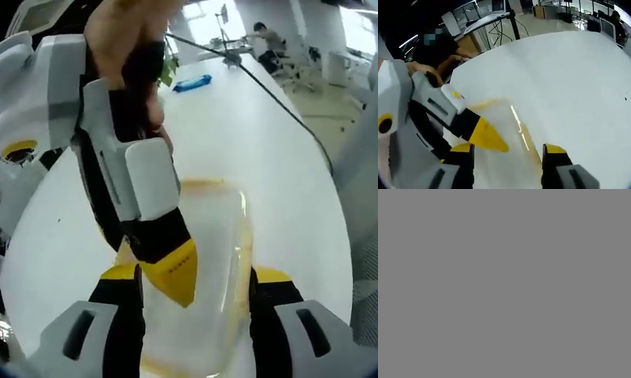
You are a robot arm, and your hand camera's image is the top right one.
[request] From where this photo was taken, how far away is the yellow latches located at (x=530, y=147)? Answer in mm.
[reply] 160
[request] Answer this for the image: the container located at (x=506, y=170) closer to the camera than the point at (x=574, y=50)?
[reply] yes
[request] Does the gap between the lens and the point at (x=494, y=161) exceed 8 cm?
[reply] yes
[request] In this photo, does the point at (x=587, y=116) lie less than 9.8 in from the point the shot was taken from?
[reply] yes
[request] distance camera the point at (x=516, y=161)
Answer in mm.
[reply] 150
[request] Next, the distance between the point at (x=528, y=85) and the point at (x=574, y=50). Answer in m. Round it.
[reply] 0.29
